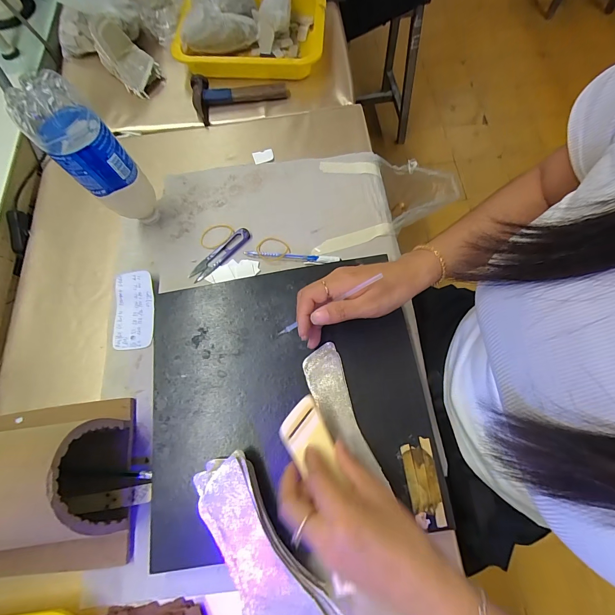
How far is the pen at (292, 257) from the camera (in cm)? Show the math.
Opposite edges: (245, 255), (340, 260)
Actual size across the view ~ 13.0 cm
Size in the image = sqrt((340 - 245)**2 + (260 - 255)**2) = 95 px
Focal length ~ 330 px
Distance from the camera = focal length * actual size / size in the image = 330 * 13.0 / 95 = 45.2 cm
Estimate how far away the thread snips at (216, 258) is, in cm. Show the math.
Opposite edges: (194, 278), (249, 231)
Actual size across the view ~ 10.1 cm
Size in the image = sqrt((249 - 194)**2 + (278 - 231)**2) = 72 px
Distance from the camera = focal length * actual size / size in the image = 330 * 10.1 / 72 = 46.3 cm
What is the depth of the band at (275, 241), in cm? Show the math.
Opposite edges: (255, 248), (290, 248)
Actual size across the view ~ 4.8 cm
Size in the image = 290 - 255 = 35 px
Distance from the camera = focal length * actual size / size in the image = 330 * 4.8 / 35 = 45.3 cm
